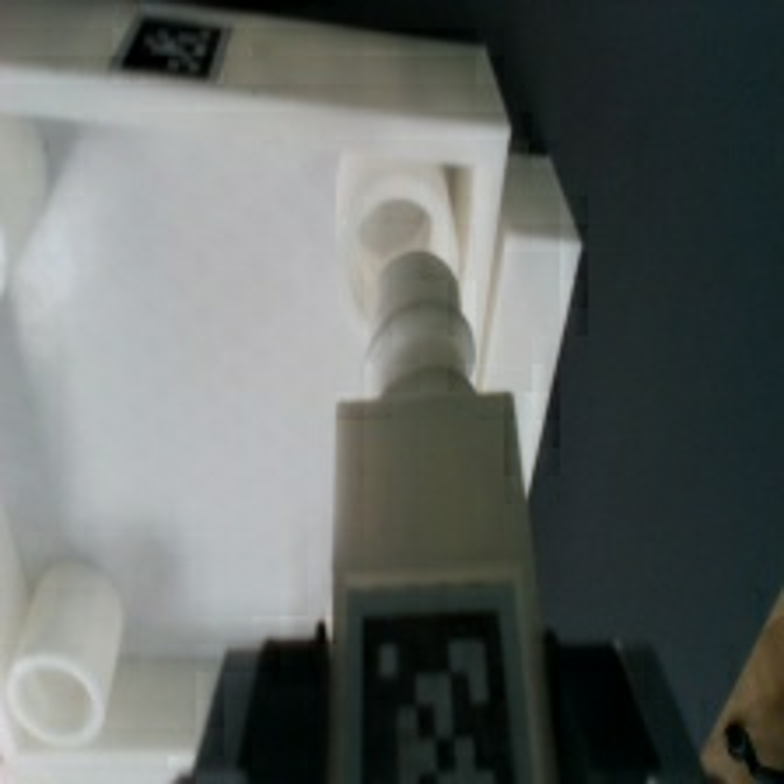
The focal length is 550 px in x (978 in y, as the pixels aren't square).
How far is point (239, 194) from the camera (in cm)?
16.5
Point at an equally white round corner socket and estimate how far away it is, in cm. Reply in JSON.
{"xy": [386, 211], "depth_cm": 15.0}
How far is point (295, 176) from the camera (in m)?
0.164
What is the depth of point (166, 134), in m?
0.157
